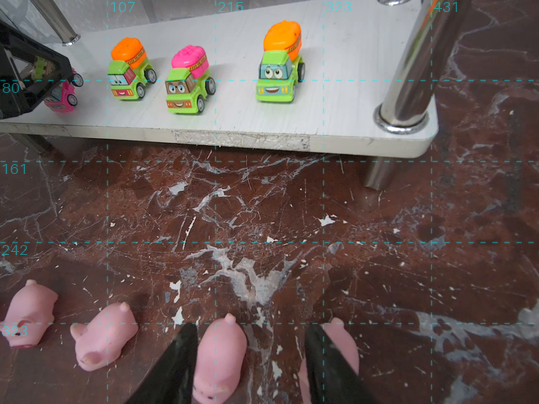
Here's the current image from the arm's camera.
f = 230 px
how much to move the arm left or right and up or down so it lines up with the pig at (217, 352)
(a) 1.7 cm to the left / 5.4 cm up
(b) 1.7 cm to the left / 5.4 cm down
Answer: (b)
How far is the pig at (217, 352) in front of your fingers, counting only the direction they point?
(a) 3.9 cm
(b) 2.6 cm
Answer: (b)
